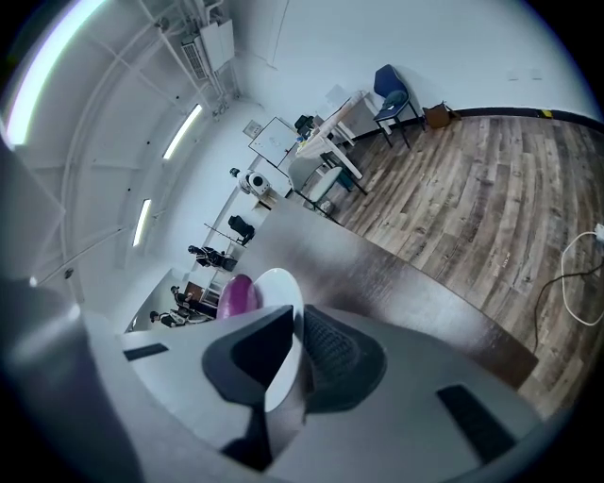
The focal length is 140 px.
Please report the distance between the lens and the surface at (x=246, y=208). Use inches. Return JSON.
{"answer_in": 156.6}
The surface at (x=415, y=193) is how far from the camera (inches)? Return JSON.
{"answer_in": 36.4}
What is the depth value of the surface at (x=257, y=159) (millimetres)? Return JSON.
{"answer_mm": 3561}
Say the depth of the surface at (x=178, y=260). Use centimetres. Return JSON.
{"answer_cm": 383.9}
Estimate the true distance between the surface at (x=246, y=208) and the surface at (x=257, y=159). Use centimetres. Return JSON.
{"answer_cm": 139.3}
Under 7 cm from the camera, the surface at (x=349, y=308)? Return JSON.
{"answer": false}
